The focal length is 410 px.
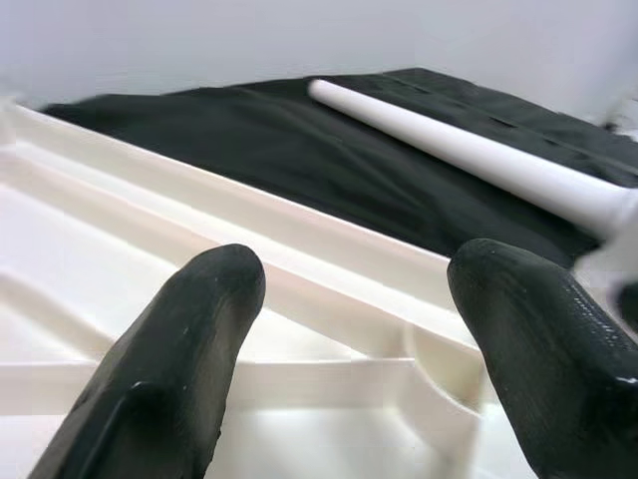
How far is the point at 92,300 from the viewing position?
0.172 metres

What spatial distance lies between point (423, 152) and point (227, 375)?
0.335m

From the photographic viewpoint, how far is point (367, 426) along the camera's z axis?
0.482ft

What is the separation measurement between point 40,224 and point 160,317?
0.646 ft

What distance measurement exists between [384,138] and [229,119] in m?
0.149

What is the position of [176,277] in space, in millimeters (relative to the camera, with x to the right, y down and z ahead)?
(-28, 7, 76)

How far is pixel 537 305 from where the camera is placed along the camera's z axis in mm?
66

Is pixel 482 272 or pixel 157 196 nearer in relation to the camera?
pixel 482 272

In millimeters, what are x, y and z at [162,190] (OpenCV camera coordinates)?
(-97, -30, 243)

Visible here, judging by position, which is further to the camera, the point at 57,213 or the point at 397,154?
the point at 397,154

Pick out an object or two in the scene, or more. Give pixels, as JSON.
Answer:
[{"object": "round socket well", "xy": [440, 373]}]

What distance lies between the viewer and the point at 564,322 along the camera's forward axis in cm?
6.3

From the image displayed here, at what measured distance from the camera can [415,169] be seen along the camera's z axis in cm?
34.7

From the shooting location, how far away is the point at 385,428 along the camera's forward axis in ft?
0.482

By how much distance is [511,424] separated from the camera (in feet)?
0.241

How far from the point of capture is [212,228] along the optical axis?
0.222 metres

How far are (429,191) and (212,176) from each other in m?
0.172

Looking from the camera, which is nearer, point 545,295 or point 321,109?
point 545,295
